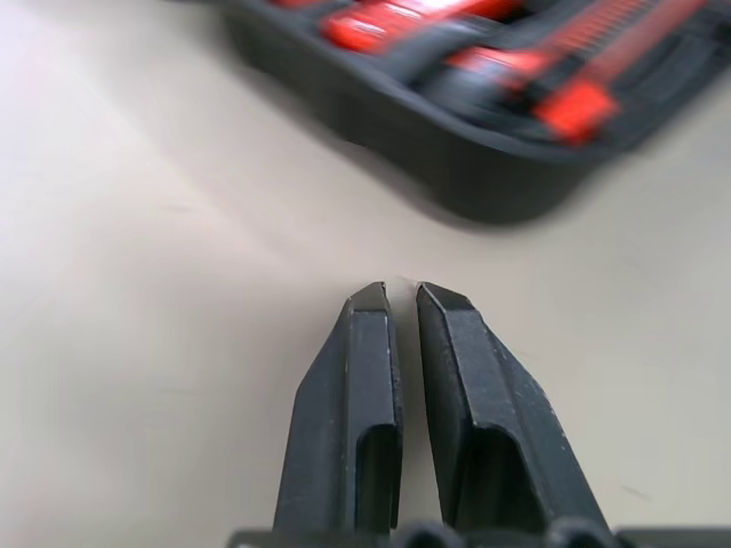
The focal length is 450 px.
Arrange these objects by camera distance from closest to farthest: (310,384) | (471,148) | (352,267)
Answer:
(310,384) → (471,148) → (352,267)

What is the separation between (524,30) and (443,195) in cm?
5.0

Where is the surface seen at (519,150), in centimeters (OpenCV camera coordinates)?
(3.1, -2.6, 9.3)

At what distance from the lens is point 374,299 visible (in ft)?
0.289

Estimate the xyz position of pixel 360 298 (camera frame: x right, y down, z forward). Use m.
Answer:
(-0.001, 0.004, 0.089)

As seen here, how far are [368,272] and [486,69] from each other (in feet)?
0.185

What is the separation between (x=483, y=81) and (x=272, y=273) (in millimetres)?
69

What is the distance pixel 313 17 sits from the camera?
0.376ft

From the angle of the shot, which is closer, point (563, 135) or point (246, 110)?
point (563, 135)

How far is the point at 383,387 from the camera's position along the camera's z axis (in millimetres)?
65

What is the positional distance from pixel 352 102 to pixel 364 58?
10 millimetres

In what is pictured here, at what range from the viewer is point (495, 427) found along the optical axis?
0.061m

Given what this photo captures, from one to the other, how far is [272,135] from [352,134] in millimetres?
23

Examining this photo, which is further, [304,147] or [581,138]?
[304,147]

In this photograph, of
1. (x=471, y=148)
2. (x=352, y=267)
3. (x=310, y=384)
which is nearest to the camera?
(x=310, y=384)

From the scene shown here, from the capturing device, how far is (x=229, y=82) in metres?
0.134

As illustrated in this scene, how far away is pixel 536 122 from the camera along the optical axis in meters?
0.098

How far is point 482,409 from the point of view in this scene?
0.062 meters

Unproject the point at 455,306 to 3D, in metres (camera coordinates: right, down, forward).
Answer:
(0.016, 0.006, 0.084)

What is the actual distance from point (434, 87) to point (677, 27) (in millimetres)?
71

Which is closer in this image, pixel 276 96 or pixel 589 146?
pixel 589 146

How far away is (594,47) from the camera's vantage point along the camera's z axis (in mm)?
112

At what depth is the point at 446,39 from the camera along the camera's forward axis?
111 millimetres
